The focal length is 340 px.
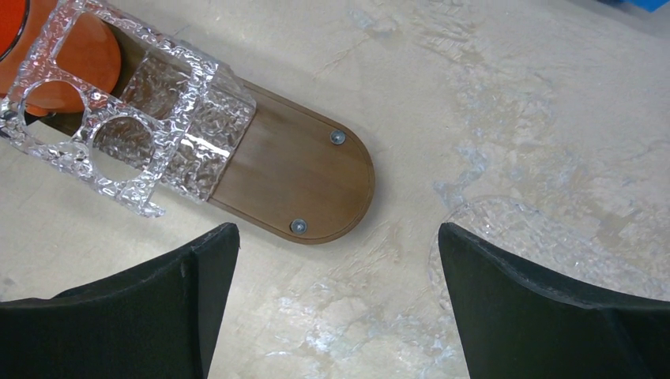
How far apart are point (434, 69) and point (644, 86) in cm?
18.5

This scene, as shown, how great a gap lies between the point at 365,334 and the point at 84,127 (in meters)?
0.247

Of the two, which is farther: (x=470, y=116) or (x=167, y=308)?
(x=470, y=116)

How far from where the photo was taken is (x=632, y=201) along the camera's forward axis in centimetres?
29.3

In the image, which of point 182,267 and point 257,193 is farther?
point 257,193

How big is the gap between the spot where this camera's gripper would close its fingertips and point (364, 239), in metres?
0.147

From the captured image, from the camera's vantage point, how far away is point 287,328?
290 mm

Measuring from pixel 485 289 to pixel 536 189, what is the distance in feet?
0.761

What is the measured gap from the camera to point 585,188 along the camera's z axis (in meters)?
0.294

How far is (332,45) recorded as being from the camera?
302 millimetres

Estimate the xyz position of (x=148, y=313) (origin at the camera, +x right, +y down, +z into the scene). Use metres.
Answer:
(-0.046, 0.028, 0.081)

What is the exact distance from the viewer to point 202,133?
0.270m

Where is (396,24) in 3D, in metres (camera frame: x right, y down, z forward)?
(0.049, -0.152, 0.303)

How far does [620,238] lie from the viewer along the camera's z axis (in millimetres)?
291

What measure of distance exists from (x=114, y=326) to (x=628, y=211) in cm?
37.0

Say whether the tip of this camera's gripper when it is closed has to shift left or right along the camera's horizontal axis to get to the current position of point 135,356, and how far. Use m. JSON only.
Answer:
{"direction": "left", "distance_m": 0.044}

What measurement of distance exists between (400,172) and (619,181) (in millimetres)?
191

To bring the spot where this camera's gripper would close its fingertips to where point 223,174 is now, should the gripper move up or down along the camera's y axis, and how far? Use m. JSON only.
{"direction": "up", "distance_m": 0.031}

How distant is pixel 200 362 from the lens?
0.109 meters

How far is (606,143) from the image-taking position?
0.296 meters

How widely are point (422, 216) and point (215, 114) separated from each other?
0.619 feet

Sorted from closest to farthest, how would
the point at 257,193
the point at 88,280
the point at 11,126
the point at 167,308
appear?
the point at 167,308, the point at 11,126, the point at 257,193, the point at 88,280

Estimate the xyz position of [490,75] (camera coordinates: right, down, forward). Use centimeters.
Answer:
(13.1, -10.5, 30.0)

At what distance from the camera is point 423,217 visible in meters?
0.294

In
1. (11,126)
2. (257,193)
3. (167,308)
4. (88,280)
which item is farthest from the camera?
(88,280)

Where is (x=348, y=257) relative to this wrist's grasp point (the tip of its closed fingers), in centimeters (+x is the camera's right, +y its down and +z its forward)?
(0.8, 3.8, 14.3)
